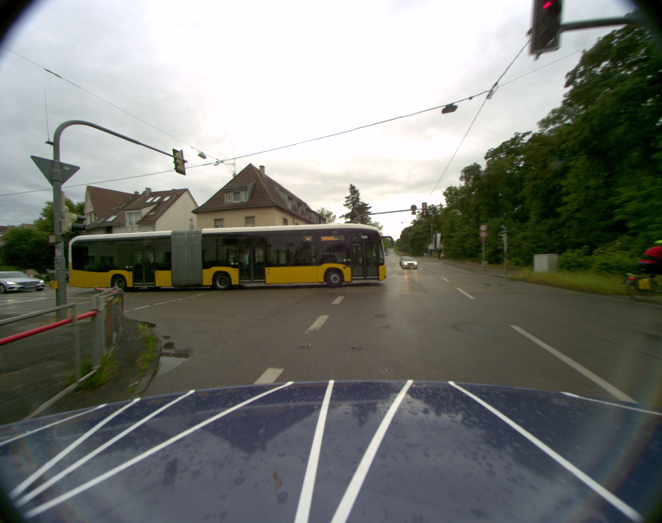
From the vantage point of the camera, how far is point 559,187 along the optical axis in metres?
21.1

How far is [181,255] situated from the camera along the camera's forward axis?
12294 mm

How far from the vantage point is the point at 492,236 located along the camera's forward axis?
28307mm

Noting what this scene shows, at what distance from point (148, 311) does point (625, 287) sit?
15.5 metres

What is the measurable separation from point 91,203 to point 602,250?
2642 inches

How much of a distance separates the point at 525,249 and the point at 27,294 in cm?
3903

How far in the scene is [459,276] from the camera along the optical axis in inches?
650

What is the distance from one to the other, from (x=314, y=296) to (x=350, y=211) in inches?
2195

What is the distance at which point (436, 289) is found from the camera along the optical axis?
1005 cm

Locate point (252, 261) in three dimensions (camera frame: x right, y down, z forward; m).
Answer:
(-4.16, -0.15, 12.11)

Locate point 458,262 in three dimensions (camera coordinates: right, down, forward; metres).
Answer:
(19.69, -0.22, 36.41)

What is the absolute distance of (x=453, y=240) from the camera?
147 ft

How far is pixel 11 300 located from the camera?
1212 centimetres

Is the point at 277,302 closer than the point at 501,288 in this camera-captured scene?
Yes

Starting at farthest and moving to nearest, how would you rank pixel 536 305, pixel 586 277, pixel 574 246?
pixel 574 246 → pixel 586 277 → pixel 536 305

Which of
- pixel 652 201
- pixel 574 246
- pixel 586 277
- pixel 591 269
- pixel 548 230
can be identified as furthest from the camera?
pixel 548 230

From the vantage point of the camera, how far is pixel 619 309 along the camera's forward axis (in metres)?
6.09

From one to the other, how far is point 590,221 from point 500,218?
30.2ft

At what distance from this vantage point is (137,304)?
32.2 feet

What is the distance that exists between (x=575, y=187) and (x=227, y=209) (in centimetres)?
3118

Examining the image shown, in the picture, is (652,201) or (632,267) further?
(652,201)

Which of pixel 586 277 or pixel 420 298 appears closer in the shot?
pixel 420 298

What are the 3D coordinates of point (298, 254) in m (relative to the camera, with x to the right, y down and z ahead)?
(-1.75, -0.52, 12.08)
